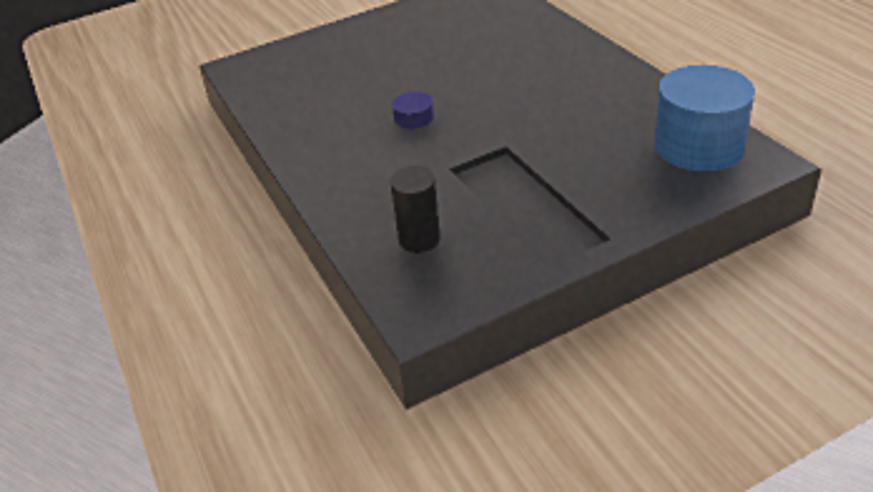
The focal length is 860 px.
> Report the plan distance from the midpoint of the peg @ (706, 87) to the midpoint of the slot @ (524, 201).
About 7.0 centimetres
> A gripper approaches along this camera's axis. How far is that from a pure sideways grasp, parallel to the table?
About 42°
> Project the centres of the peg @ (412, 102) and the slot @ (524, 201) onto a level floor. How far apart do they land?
About 7.0 centimetres
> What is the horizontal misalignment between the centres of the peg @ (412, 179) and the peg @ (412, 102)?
About 7.4 centimetres
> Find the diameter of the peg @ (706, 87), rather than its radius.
About 3.1 centimetres
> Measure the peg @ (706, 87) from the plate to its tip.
About 2.5 centimetres
